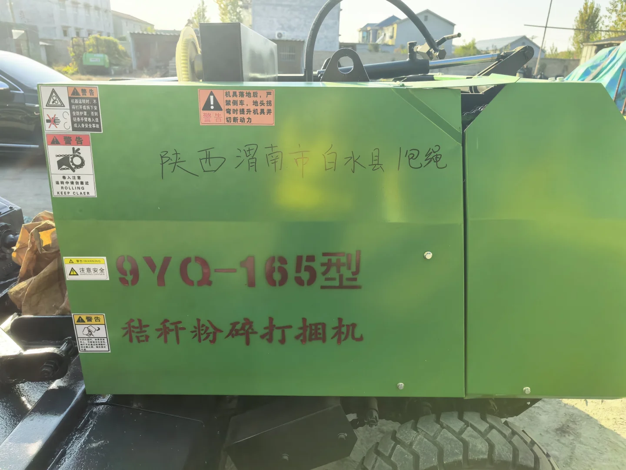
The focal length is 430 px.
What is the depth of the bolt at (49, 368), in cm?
103.0
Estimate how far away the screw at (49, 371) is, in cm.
103.0
